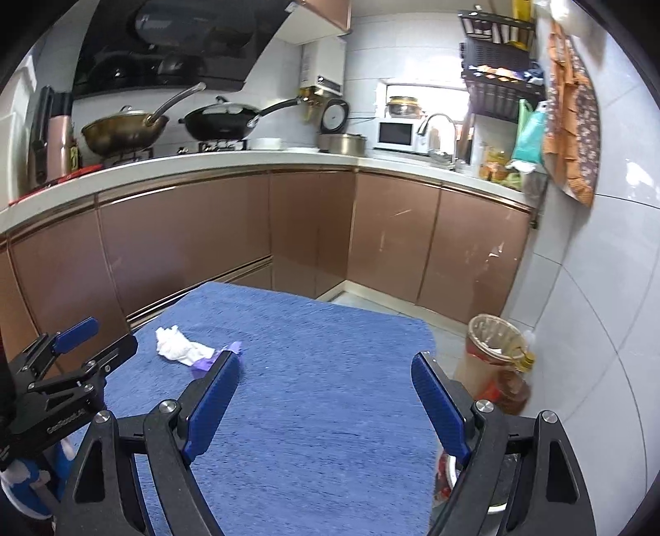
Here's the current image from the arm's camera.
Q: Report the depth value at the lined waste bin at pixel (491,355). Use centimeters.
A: 72.4 cm
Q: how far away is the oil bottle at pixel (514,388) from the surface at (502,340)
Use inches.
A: 11.3 in
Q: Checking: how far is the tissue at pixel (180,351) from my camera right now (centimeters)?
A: 38.7 cm
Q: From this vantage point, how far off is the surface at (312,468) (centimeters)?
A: 25.6 cm
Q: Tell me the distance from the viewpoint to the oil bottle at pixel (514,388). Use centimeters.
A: 62.9 cm
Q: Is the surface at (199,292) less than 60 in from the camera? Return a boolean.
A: true
